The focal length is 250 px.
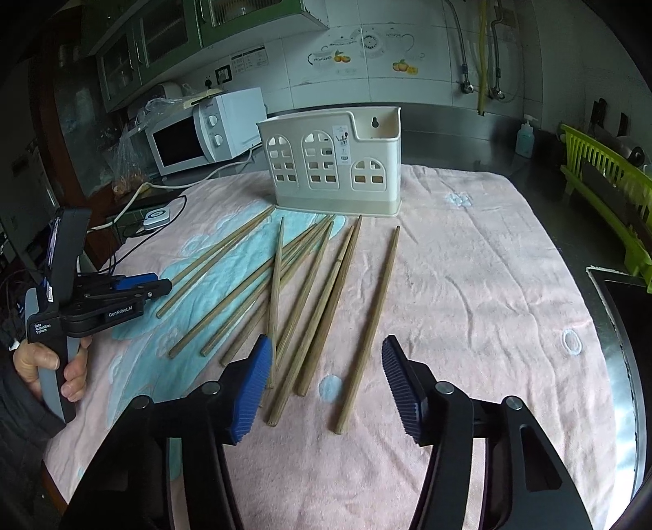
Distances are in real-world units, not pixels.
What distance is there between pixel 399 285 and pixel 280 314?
0.377 ft

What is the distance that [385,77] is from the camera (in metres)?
0.725

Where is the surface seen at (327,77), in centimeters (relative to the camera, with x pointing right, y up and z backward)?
(1.0, 80.3, -77.4)

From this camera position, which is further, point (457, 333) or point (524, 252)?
point (524, 252)

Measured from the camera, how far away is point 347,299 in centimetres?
22.9

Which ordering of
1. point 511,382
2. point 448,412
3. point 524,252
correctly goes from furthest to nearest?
point 524,252
point 511,382
point 448,412

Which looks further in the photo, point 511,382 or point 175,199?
point 175,199

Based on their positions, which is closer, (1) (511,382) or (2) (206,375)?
(1) (511,382)

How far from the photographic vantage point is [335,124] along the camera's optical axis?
0.850ft

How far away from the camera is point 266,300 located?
24.0cm

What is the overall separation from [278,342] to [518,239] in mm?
316

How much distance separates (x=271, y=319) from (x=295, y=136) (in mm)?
232

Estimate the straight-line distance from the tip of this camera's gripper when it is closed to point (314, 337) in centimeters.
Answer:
7.6

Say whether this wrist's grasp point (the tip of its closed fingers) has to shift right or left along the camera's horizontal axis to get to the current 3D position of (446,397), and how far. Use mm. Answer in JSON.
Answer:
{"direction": "right", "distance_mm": 37}

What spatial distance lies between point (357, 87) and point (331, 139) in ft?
2.570

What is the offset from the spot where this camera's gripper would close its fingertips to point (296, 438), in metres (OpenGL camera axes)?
(-0.021, -0.072, -0.015)

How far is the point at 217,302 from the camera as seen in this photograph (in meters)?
0.249

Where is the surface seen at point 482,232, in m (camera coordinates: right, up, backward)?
(0.202, 0.057, -0.275)

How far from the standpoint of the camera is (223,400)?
70 millimetres

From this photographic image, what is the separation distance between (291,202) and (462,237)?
24.8 centimetres

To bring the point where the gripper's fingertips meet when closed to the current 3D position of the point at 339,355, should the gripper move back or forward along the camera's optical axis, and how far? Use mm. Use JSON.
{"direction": "forward", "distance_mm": 60}

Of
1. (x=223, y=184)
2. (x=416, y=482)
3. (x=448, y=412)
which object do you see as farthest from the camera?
(x=223, y=184)

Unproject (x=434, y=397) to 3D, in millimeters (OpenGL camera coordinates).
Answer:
(36, -39, -70)

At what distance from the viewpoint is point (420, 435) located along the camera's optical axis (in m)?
0.063

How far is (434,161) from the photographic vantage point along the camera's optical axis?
529 mm

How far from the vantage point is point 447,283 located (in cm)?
22.3
